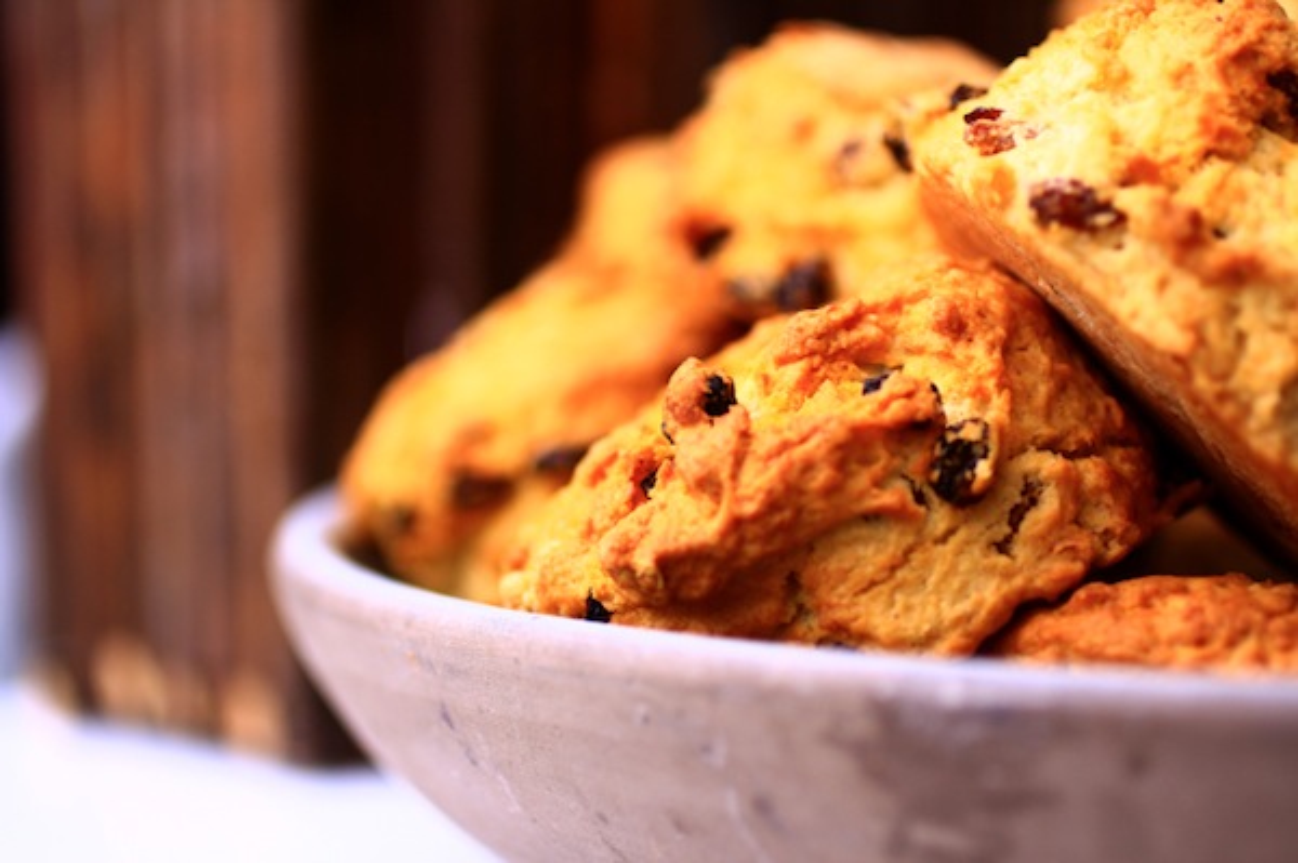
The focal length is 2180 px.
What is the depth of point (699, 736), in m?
0.23
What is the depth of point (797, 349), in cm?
26.6
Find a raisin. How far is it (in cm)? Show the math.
Location: (1074, 206)
Edges: (1030, 195), (1126, 219)
Span in the image = sqrt((1126 - 1030)^2 + (219 - 195)^2) = 99 px
Real span ≈ 1.1 cm
Depth = focal length * real span / span in the image = 2180 * 1.1 / 99 = 24.2 cm
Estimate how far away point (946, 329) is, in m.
0.26
